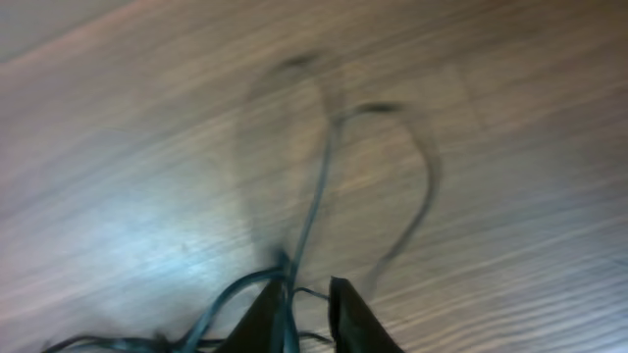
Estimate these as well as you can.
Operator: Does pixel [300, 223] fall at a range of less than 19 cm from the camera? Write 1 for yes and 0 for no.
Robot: 0
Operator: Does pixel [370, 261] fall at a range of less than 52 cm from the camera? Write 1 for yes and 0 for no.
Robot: 1
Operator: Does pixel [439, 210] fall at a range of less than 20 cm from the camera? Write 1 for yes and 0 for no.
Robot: 0
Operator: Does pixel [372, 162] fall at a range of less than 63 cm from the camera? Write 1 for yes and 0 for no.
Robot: 1
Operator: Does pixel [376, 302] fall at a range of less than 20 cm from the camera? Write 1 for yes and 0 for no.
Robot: 0
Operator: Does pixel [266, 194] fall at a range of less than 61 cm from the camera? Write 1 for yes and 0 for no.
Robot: 1
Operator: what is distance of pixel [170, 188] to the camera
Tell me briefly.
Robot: Pixel [170, 188] sits about 39.9 cm away.
